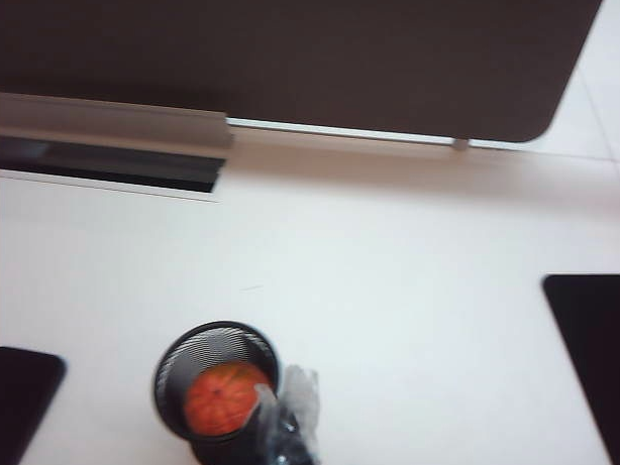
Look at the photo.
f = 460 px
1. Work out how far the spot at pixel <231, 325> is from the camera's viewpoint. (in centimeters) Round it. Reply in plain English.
The range from the camera to the spot at pixel <231, 325> is 36 centimeters.
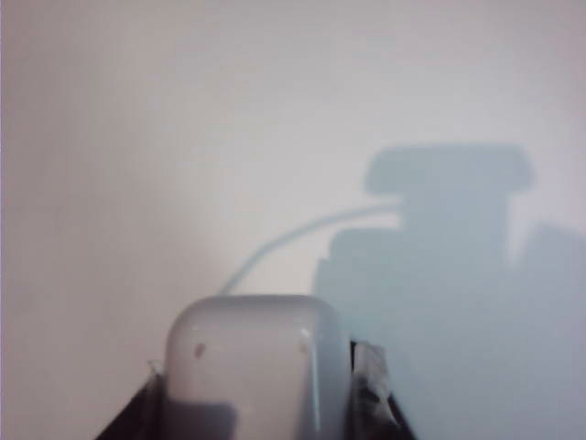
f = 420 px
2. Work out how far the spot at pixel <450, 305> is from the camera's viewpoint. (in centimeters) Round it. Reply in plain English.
The range from the camera to the spot at pixel <450, 305> is 23 centimeters.
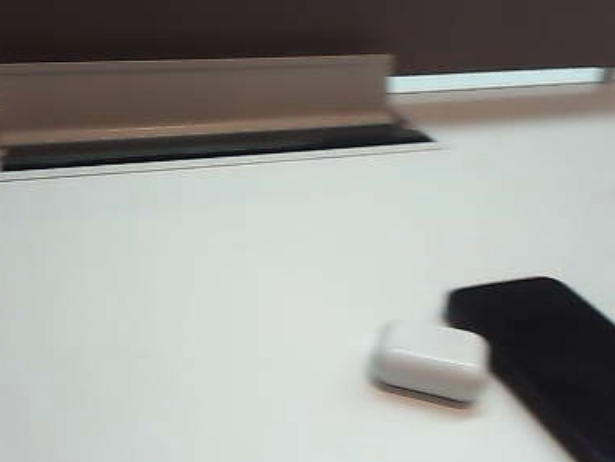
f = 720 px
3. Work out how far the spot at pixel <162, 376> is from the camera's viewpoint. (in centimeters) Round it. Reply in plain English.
The range from the camera to the spot at pixel <162, 376> is 35 centimeters.
